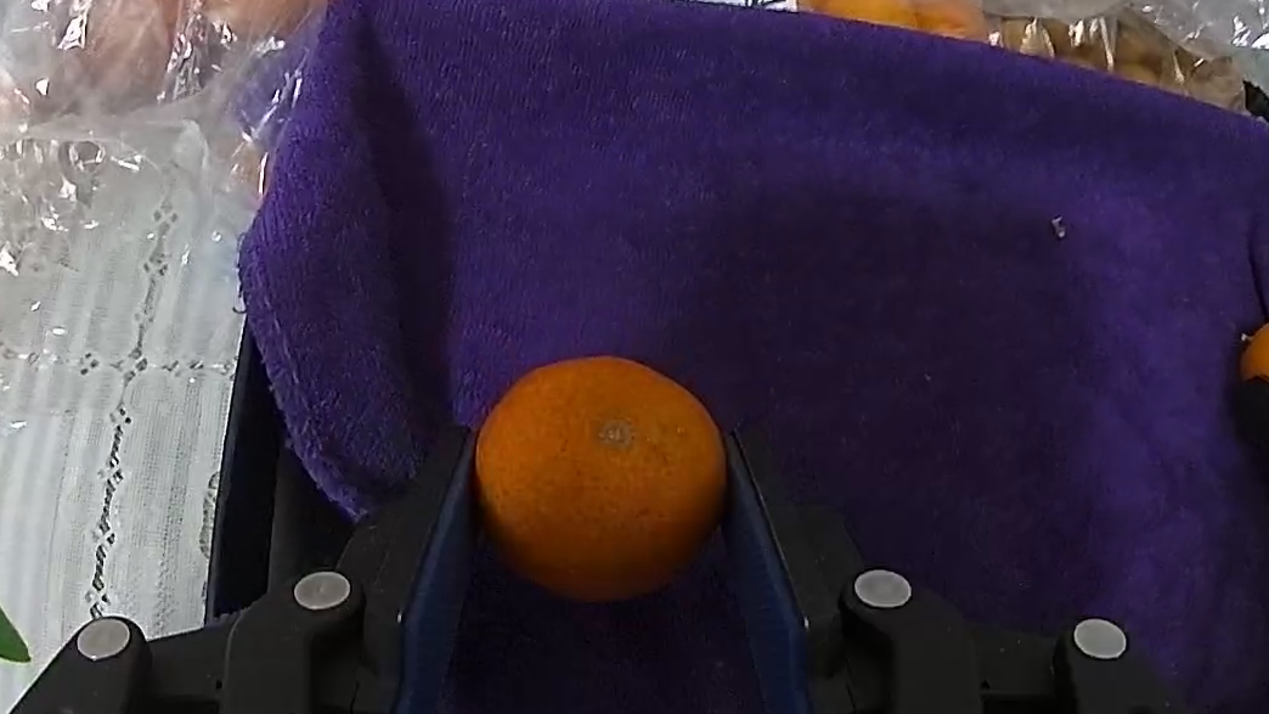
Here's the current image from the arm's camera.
* **the small orange at (601, 465) - width:** 36 mm
* **range the small orange at (601, 465) to the purple towel at (973, 277):** 126 mm
* **the small orange at (601, 465) compared to the purple towel at (973, 277), nearer:** the small orange
